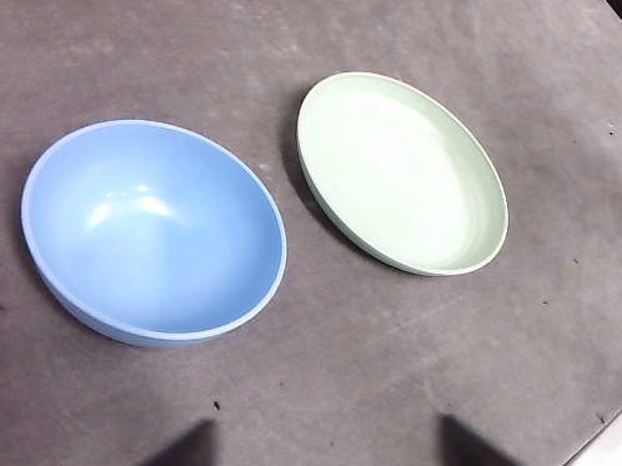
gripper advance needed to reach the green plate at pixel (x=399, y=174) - 39.1 centimetres.
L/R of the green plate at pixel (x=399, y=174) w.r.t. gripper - Right.
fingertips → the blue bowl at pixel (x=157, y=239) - 25.9 centimetres.
